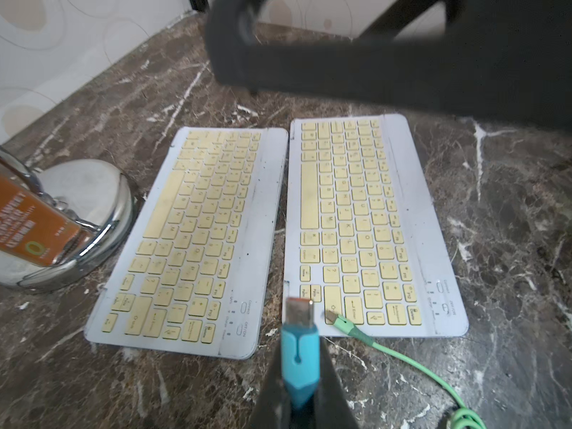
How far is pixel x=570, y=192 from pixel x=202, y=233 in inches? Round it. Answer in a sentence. It's about 15 inches.
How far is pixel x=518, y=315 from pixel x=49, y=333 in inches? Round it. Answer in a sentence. It's about 16 inches.
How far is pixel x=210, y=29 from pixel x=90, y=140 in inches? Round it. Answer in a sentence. It's about 15 inches.
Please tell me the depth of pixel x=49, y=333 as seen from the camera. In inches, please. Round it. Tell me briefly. Roughly 9 inches from the viewpoint.
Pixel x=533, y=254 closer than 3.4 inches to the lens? no
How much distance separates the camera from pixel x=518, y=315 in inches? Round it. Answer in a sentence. Its depth is about 7 inches.
